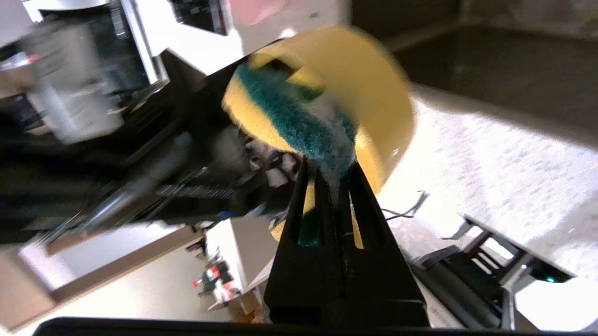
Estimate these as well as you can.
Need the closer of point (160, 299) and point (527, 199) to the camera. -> point (527, 199)
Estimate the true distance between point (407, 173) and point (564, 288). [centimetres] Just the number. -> 89.0
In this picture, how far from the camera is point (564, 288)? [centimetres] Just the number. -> 83.8
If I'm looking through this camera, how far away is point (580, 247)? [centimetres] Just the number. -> 20.8
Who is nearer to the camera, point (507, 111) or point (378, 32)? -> point (507, 111)
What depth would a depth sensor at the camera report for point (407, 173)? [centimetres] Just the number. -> 31.3
